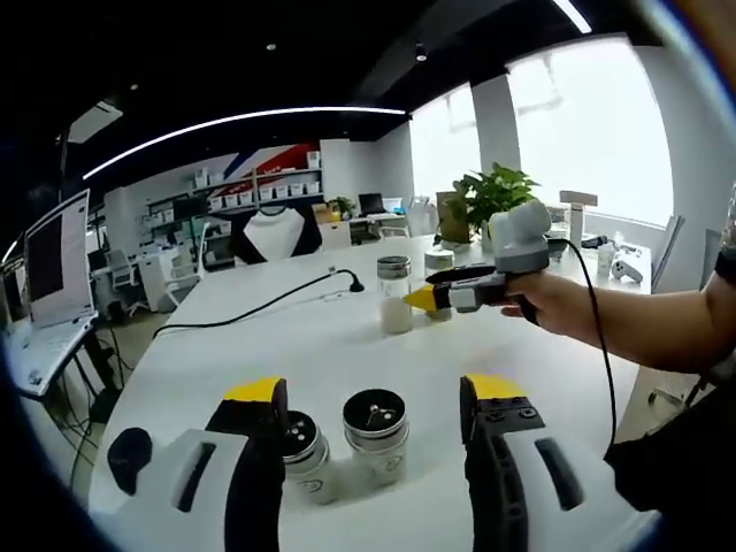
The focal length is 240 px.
> Could you estimate how far the spot at pixel column 369, row 82 is from the camera? Answer in a sentence.
Measured from the camera, the spot at pixel column 369, row 82 is 2.73 m away.
> please estimate depth for the spot at pixel column 175, row 330
Answer in a sentence.
From the lens, the spot at pixel column 175, row 330 is about 0.42 m away.
> Say whether the spot at pixel column 298, row 175 sits closer to the lens than the spot at pixel column 358, row 397 does. True or false?
false
> Given the spot at pixel column 468, row 124 and the spot at pixel column 222, row 276, return the one closer to the camera. Answer in a sentence.
The spot at pixel column 468, row 124 and the spot at pixel column 222, row 276 differ in depth, and the closer of them is the spot at pixel column 222, row 276.
